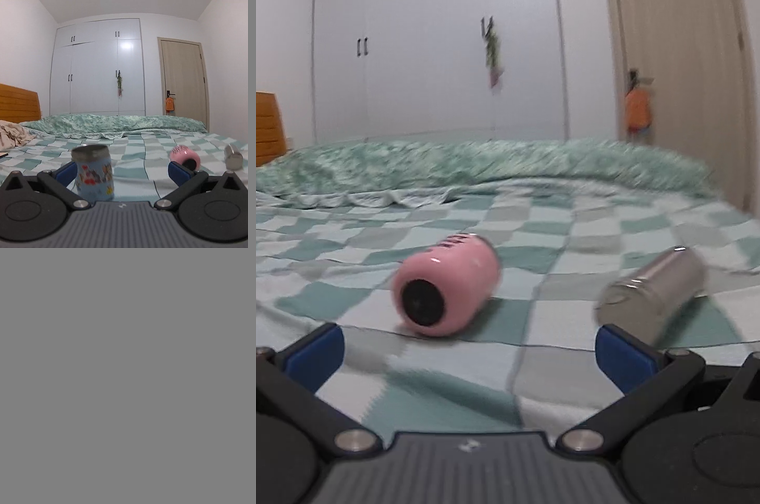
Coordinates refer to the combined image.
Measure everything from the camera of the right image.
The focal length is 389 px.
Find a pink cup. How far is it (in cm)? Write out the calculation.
Pixel: (445, 293)
Edges: (429, 248), (467, 325)
Size in the image = √((467 − 429)² + (325 − 248)²) = 86 px
True size ≈ 7.9 cm
Distance from the camera = focal length × true size ÷ size in the image = 389 × 7.9 ÷ 86 = 35.7 cm
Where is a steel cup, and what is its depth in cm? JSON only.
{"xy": [651, 293], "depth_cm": 28.9}
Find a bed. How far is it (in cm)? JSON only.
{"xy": [574, 224], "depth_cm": 77.7}
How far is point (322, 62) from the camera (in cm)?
247.2
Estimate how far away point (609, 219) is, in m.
0.779
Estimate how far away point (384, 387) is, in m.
0.266
